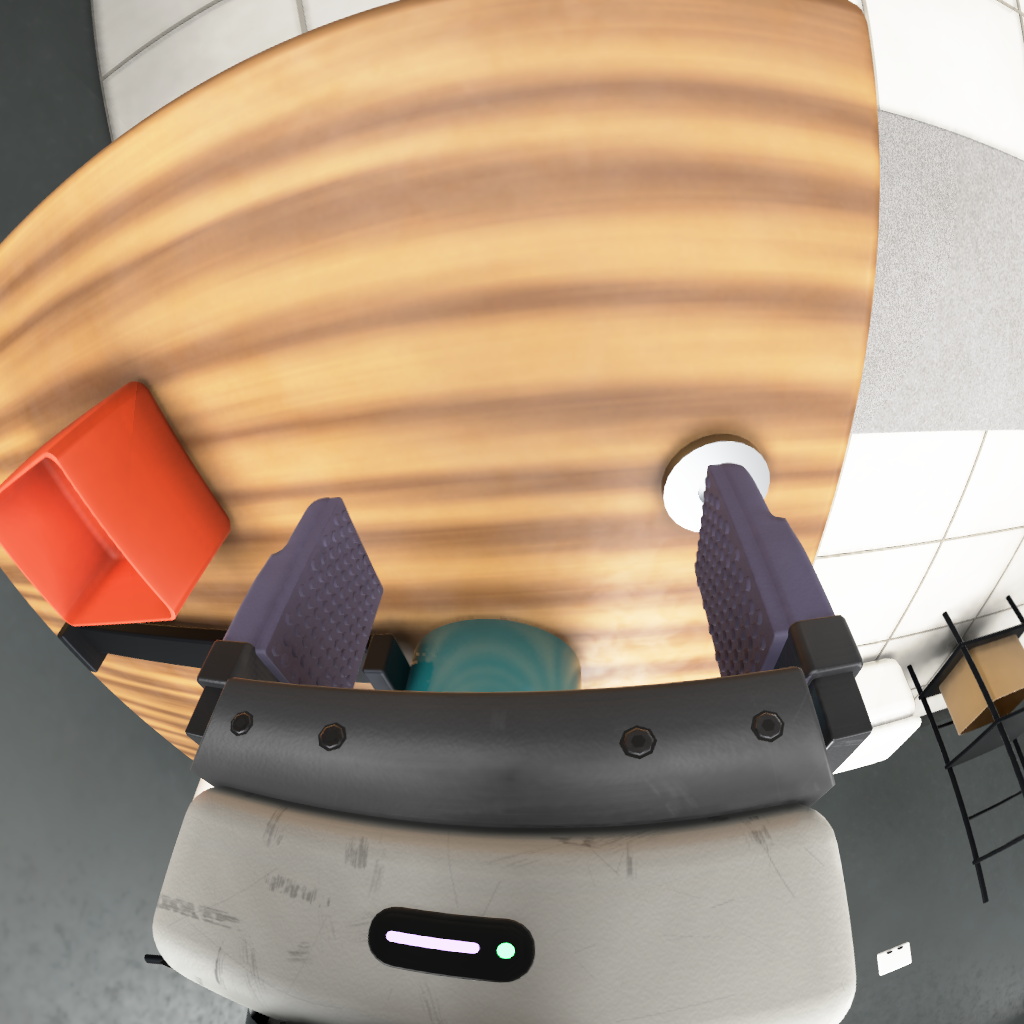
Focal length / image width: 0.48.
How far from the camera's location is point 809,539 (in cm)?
28.5

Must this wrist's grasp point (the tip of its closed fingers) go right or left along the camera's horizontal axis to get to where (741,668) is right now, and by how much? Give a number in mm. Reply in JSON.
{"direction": "right", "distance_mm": 44}

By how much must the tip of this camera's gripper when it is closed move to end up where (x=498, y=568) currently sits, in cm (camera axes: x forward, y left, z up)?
(18.6, 1.3, -3.1)

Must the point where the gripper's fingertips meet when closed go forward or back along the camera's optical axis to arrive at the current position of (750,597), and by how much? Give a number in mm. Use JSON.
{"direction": "back", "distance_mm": 46}

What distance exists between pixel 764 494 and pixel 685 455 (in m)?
0.059

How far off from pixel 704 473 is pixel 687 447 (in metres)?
0.018

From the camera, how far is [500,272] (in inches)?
7.91

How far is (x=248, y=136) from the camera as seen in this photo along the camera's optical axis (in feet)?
0.512

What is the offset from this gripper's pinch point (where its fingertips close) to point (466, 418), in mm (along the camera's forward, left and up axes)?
(119, 27, 55)

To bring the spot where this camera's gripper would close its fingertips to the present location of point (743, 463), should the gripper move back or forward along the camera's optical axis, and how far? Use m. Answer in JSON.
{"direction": "forward", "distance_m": 0.114}

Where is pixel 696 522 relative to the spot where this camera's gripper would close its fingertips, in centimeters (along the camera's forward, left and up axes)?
(14.2, -10.5, 0.0)

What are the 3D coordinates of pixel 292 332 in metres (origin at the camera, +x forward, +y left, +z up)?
(0.222, 0.113, 0.093)

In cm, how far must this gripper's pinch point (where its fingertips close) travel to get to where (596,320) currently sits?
13.0

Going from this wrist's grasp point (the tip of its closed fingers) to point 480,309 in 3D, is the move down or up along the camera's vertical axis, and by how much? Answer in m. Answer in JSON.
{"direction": "up", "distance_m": 0.100}

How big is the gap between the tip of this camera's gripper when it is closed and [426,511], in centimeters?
16.9

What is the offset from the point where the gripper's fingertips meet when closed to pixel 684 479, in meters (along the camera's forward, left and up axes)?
(0.123, -0.091, 0.024)

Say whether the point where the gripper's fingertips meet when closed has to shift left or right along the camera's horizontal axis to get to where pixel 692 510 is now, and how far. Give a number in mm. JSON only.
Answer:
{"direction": "right", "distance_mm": 100}

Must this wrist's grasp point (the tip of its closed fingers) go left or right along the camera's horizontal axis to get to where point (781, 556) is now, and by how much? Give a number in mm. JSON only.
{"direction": "right", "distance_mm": 48}

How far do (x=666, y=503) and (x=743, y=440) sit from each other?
0.185 feet

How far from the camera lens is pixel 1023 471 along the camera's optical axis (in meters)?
1.076
